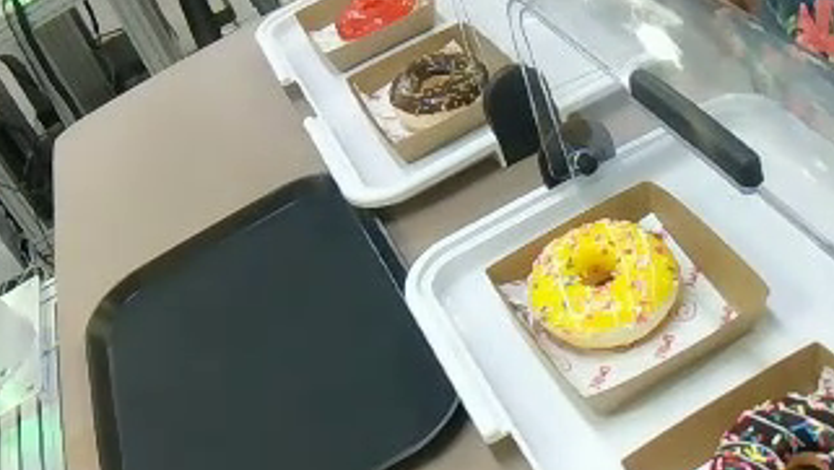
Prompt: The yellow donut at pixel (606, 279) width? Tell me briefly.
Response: 9.4 cm

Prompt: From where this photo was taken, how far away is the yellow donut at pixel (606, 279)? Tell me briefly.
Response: Its depth is about 58.5 cm.

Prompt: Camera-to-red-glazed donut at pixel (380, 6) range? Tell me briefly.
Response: 94.7 cm.

